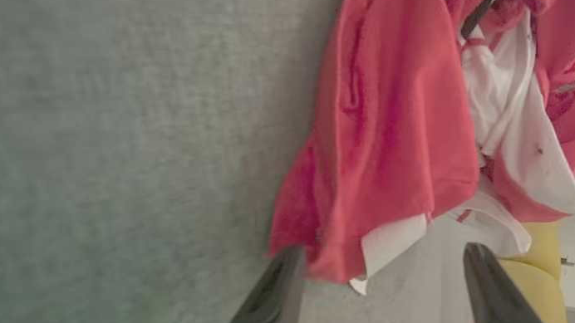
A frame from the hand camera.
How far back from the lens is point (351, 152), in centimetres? 13.4 cm.
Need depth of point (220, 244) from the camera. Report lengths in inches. 4.5 in.
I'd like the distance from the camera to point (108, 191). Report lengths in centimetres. 9.3 cm.
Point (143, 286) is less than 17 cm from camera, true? Yes.
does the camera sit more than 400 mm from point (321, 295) No.
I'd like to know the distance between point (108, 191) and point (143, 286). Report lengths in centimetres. 2.3 cm.
